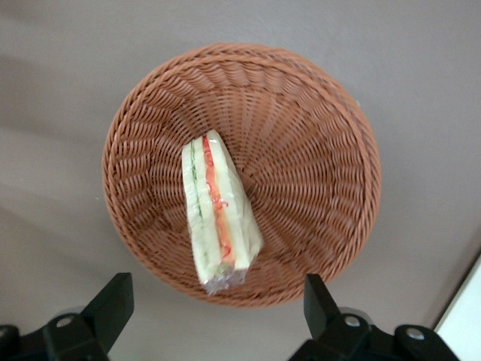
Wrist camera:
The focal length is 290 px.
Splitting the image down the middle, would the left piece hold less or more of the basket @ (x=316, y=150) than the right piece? Less
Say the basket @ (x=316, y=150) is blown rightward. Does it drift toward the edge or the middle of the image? The edge
